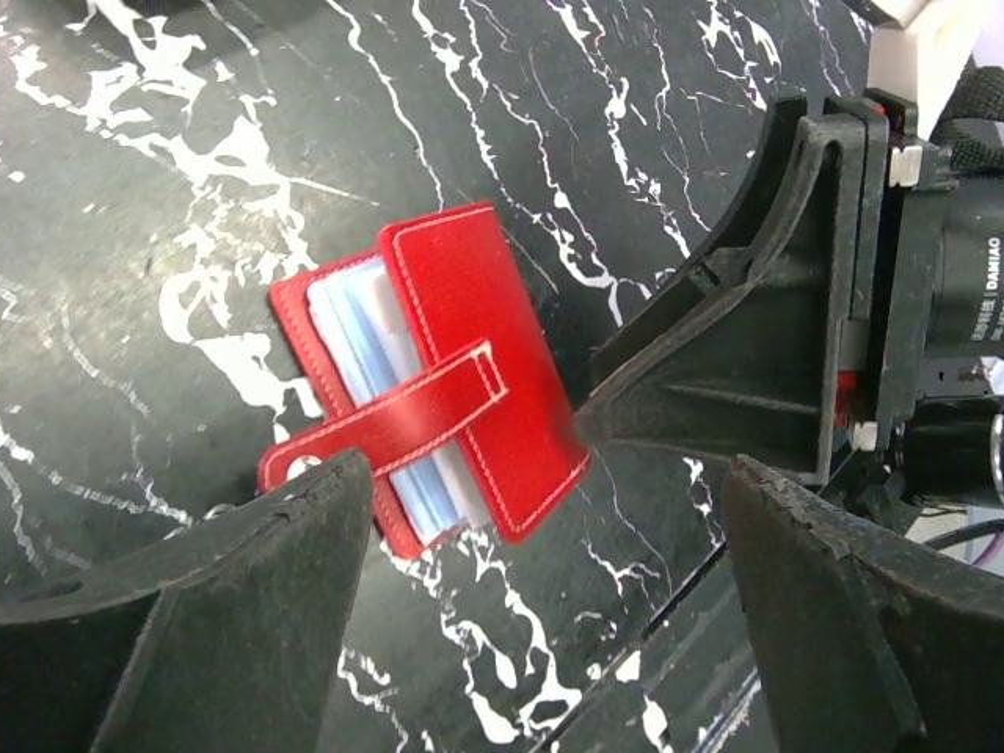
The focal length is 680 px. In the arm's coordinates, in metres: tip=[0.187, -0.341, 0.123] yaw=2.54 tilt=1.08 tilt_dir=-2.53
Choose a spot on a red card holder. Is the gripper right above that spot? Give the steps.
Red card holder: at (482, 400)
Where the gripper would land: (438, 460)
Error right in the picture: about 0.017 m
Error up in the picture: about 0.018 m
Picture right, in the arm's axes = (cos(yaw), sin(yaw)) = (cos(2.54), sin(2.54)) = (-0.824, 0.566)
Picture up, in the arm's axes = (-sin(yaw), cos(yaw)) = (-0.566, -0.824)
Move = error right * picture right + error up * picture up = 0.017 * (-0.824, 0.566) + 0.018 * (-0.566, -0.824) = (-0.024, -0.005) m
Goal = tip + move = (0.187, -0.341) + (-0.024, -0.005) = (0.163, -0.346) m
Distance to move = sqrt((-0.024)^2 + (-0.005)^2) = 0.025 m
Lined up (within 0.02 m)? 0.025 >= 0.02, so no
